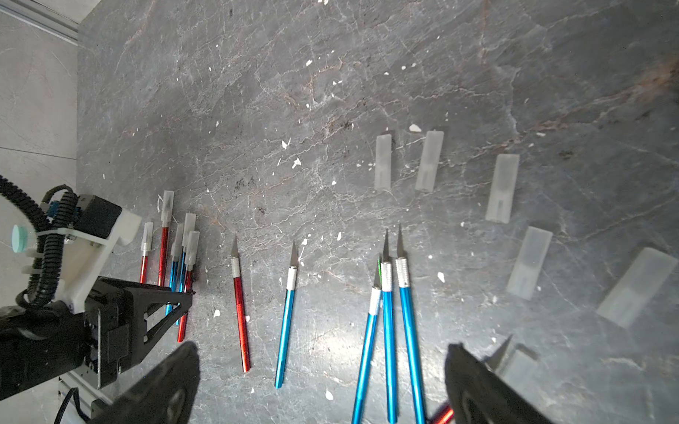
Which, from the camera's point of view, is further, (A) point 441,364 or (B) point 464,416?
(A) point 441,364

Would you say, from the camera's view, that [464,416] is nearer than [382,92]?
Yes

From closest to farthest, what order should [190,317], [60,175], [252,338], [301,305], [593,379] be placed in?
[593,379]
[301,305]
[252,338]
[190,317]
[60,175]

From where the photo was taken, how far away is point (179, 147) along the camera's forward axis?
1.093 ft

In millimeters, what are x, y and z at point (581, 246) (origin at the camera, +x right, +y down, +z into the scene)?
(140, 19, 154)

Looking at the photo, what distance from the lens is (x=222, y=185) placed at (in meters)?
0.29

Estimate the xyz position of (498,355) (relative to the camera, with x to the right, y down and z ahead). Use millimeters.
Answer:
(104, 88, 170)

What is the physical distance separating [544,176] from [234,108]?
0.959 ft

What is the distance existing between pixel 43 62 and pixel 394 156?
817mm

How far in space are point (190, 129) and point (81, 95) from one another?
412mm

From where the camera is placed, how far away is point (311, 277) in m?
0.23

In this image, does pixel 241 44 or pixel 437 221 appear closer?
pixel 437 221

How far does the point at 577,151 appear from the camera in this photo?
0.15 metres

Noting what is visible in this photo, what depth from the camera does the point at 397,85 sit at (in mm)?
201

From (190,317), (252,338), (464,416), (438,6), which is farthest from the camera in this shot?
(190,317)

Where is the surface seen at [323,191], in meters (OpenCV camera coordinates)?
(-0.016, -0.017, 0.230)

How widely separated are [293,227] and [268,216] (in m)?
0.03

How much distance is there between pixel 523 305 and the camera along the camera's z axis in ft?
0.54

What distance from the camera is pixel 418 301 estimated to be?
7.57 inches

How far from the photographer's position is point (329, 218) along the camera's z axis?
0.743 feet

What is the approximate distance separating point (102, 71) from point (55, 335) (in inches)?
19.41

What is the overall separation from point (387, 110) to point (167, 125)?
32.5 cm

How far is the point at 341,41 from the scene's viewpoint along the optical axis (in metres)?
0.22
